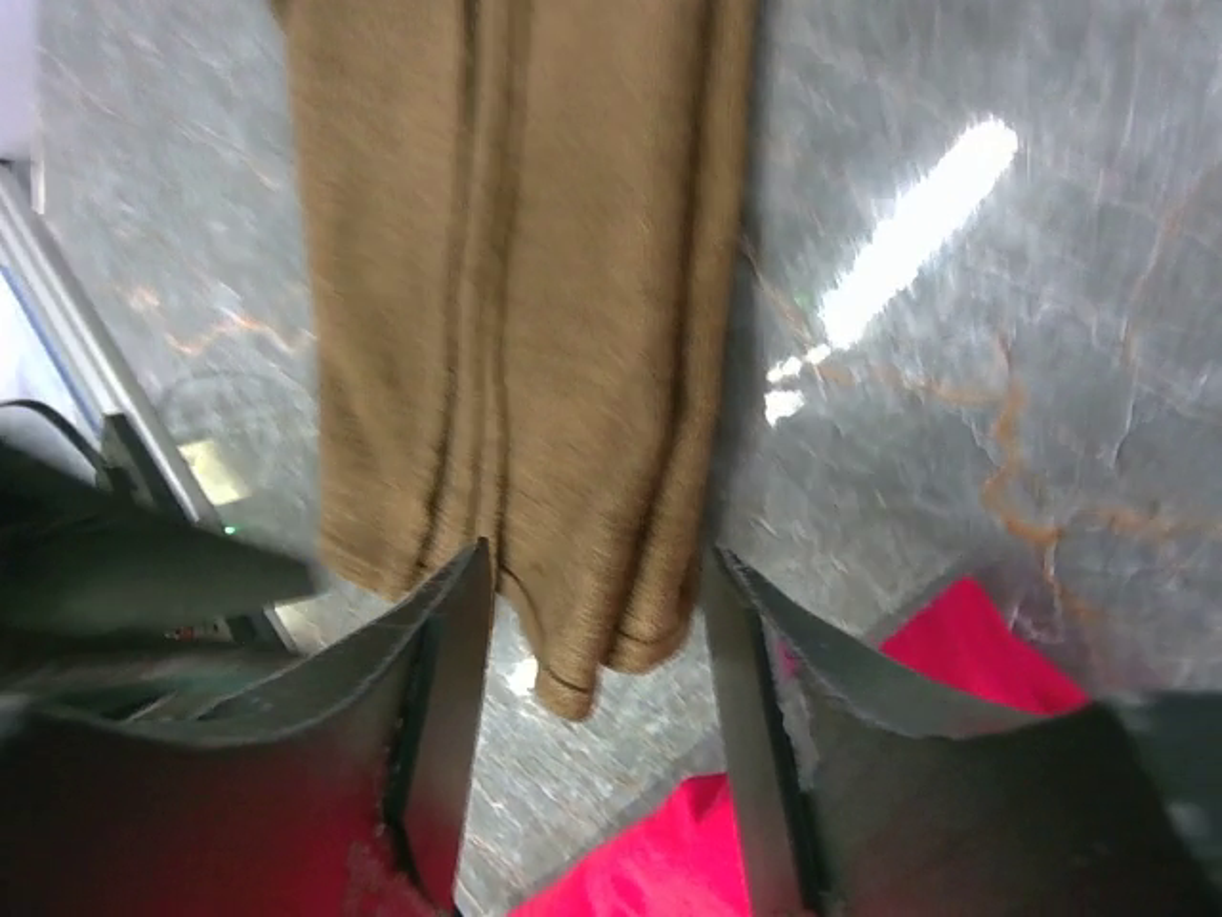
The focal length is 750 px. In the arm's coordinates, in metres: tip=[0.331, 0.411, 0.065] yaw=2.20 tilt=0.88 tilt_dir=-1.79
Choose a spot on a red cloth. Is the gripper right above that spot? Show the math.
Red cloth: pixel (676, 864)
Where the gripper would land: (680, 525)
Error right in the picture ≈ 0.006 m
Error up in the picture ≈ -0.086 m
Picture right, in the arm's axes = (cos(yaw), sin(yaw)) = (cos(2.20), sin(2.20)) = (-0.589, 0.808)
Picture up, in the arm's axes = (-sin(yaw), cos(yaw)) = (-0.808, -0.589)
Move = error right * picture right + error up * picture up = 0.006 * (-0.589, 0.808) + (-0.086) * (-0.808, -0.589) = (0.066, 0.056) m
New position = tip + move = (0.331, 0.411) + (0.066, 0.056) = (0.397, 0.467) m
Length of the move = sqrt(0.066^2 + 0.056^2) = 0.087 m
Lined up (within 0.02 m)? 0.087 >= 0.02, so no
